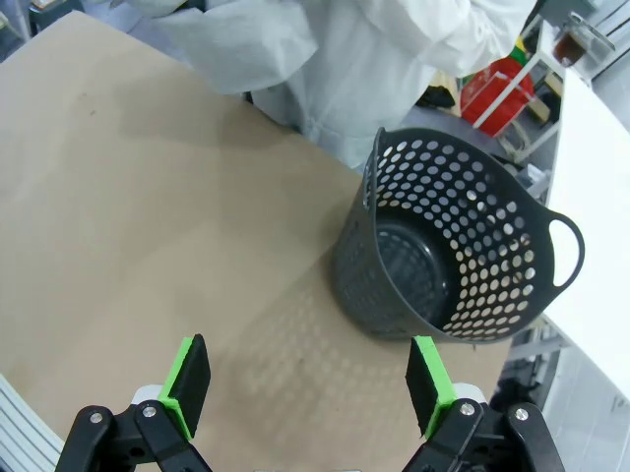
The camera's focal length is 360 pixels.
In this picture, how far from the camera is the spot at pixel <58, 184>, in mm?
about 450 mm

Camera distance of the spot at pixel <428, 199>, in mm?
about 493 mm

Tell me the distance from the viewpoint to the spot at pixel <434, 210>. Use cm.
about 50.5 cm

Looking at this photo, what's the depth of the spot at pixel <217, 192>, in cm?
about 50.8 cm

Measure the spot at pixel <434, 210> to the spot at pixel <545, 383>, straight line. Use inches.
about 65.5 in

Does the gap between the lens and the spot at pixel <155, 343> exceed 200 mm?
yes

